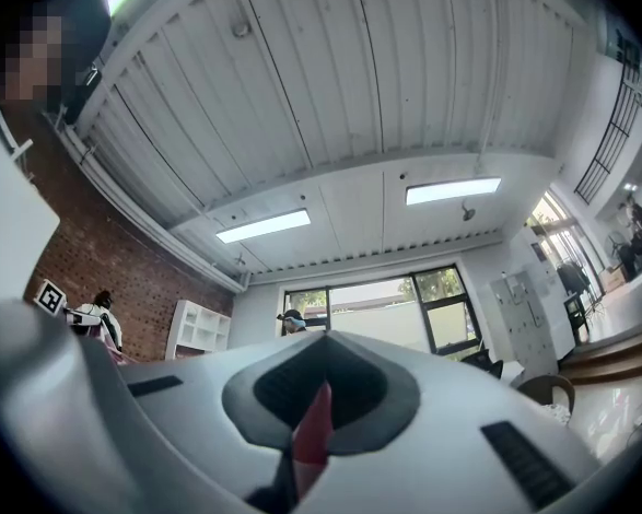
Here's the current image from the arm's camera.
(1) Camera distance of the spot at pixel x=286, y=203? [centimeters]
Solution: Approximately 196.5 cm.
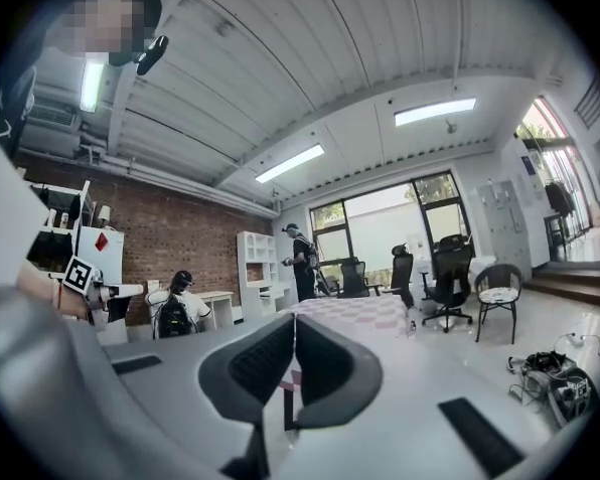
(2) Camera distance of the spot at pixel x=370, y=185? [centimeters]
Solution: Approximately 316.7 cm.
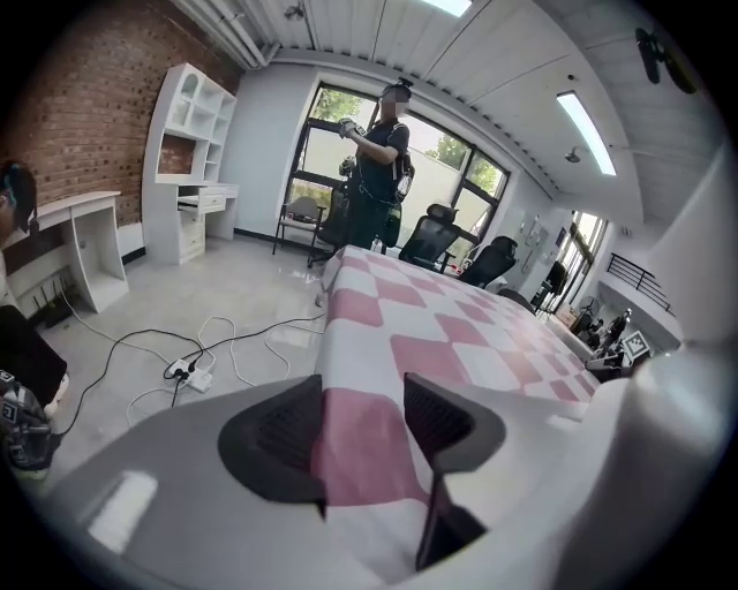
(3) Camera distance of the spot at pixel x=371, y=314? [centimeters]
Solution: Approximately 19.8 cm.
